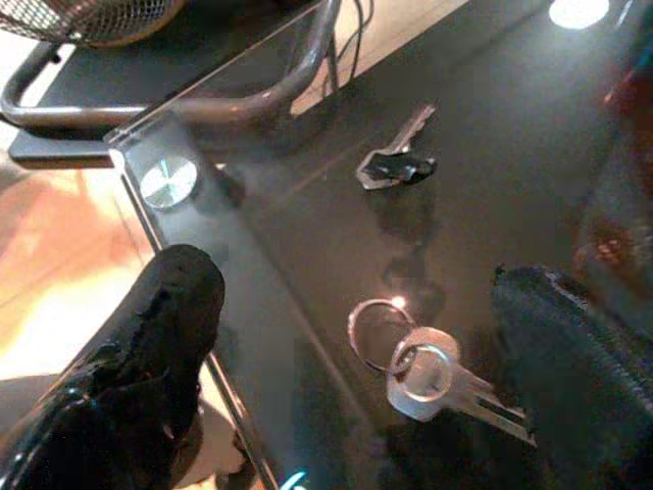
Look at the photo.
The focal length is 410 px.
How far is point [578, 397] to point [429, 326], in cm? Roughly 6 centimeters.
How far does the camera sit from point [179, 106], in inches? Roughly 8 inches.
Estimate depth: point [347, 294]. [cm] Roughly 15 centimeters.
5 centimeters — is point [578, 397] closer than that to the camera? No.
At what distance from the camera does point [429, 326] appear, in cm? Roughly 14 centimeters.
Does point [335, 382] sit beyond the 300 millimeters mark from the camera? No.
